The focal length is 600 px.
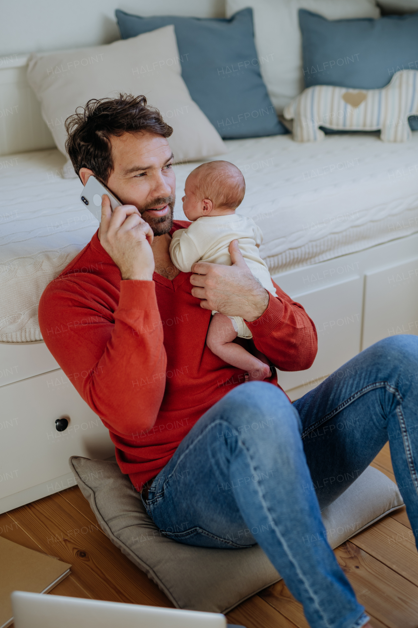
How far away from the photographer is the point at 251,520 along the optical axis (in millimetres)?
897

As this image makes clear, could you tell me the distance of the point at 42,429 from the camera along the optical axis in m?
1.45

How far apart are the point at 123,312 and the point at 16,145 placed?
4.76 feet

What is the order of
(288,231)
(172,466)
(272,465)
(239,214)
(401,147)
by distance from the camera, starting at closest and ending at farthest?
(272,465)
(172,466)
(239,214)
(288,231)
(401,147)

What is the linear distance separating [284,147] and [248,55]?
422 millimetres

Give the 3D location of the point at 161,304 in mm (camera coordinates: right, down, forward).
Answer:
(-96, -20, 1237)

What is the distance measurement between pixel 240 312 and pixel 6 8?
159 centimetres

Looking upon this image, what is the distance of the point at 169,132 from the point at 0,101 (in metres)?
1.16

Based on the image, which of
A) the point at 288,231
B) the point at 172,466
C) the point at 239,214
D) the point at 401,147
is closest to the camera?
the point at 172,466

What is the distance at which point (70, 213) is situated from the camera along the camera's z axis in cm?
158

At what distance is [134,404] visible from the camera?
1031mm

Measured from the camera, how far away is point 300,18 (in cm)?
240

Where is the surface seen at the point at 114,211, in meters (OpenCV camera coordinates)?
(-0.18, -0.19, 1.14)

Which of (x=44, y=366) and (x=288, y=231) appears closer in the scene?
(x=44, y=366)

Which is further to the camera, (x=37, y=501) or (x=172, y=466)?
(x=37, y=501)

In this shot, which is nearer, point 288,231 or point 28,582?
point 28,582

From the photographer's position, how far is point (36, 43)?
2.20m

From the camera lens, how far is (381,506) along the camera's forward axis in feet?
4.52

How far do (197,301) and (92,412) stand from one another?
1.44 ft

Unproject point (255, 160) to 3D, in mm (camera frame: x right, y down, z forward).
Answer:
(159, -518, 2042)

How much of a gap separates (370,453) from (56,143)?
1.56 meters

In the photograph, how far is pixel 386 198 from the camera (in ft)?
5.99

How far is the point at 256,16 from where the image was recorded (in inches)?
94.0
